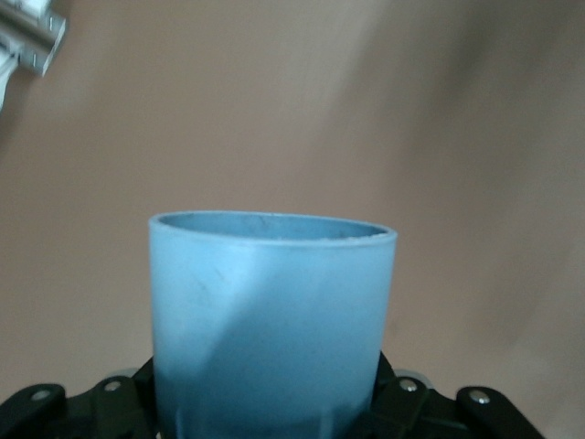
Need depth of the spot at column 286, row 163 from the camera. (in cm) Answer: About 52.3 centimeters.
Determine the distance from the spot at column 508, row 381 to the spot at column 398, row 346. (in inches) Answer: Around 7.0 inches, point to point.
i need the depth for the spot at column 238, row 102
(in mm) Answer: The depth is 519 millimeters.
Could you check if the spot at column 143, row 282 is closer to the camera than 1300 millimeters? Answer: yes
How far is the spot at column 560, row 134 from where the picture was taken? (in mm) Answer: Maybe 508 millimeters.
